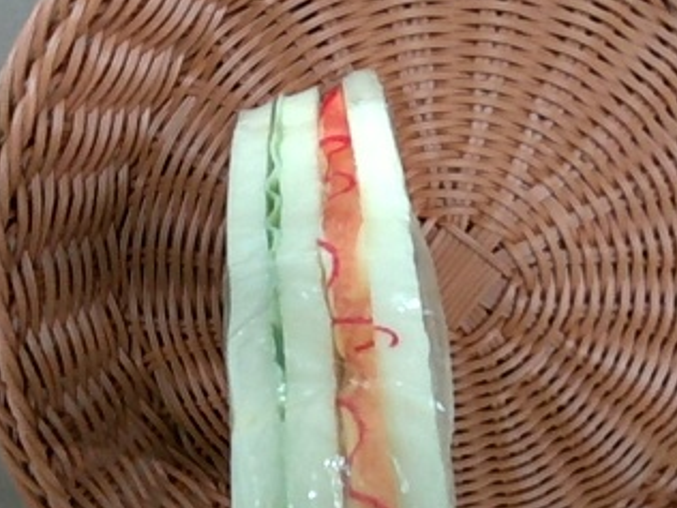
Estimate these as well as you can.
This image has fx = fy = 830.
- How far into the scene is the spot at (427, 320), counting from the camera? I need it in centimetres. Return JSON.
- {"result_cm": 20}
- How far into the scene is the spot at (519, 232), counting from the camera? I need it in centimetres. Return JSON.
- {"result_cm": 28}
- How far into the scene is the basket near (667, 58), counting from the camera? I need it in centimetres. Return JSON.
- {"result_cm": 27}
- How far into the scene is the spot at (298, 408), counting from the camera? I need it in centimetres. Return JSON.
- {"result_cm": 19}
